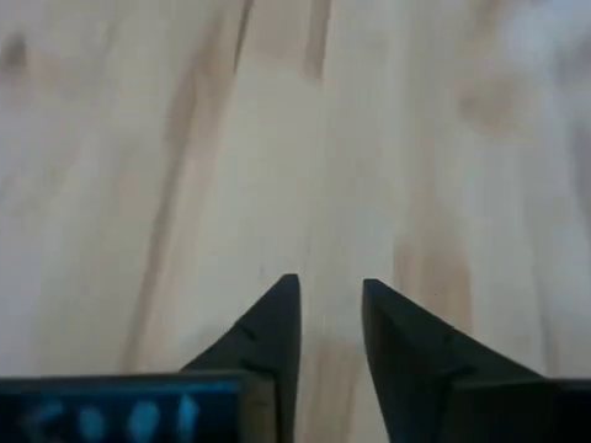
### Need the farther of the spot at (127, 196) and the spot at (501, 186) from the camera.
It would be the spot at (501, 186).

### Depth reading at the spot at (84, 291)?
Around 0.134 meters.

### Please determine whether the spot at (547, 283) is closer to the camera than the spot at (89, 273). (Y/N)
N

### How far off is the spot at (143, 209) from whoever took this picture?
That's 0.152 meters.

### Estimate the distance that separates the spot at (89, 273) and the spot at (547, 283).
Roughly 0.220 meters.

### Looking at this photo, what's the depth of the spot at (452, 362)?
It's roughly 0.063 meters from the lens.

